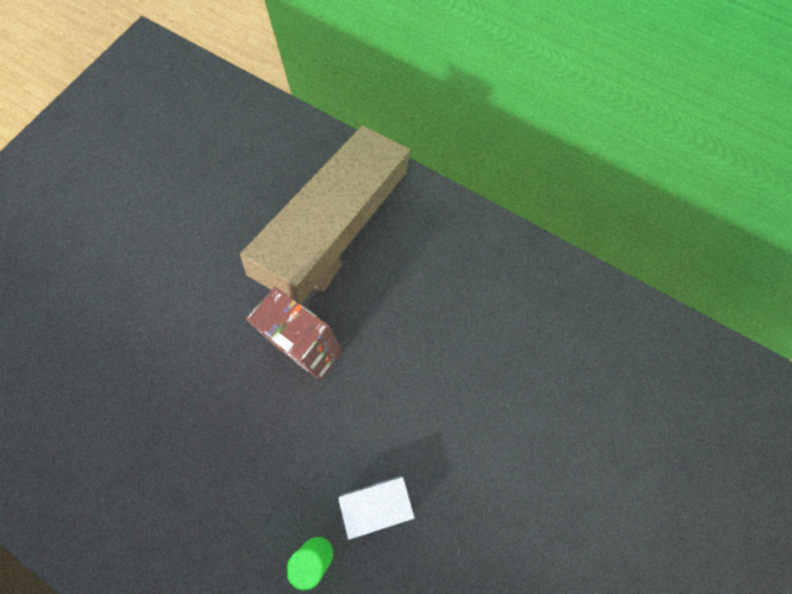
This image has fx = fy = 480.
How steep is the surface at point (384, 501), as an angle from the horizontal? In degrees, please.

0 deg.

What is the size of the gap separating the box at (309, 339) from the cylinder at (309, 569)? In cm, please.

15 centimetres.

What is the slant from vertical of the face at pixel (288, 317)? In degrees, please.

90 deg.

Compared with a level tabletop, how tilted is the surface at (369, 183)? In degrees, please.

13 deg.

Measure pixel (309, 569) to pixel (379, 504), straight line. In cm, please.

8 centimetres.

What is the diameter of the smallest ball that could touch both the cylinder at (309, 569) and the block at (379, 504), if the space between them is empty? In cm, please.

2 centimetres.

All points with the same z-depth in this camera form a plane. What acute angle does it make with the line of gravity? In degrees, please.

71 deg.

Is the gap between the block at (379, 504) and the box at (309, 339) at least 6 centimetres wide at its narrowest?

Yes.

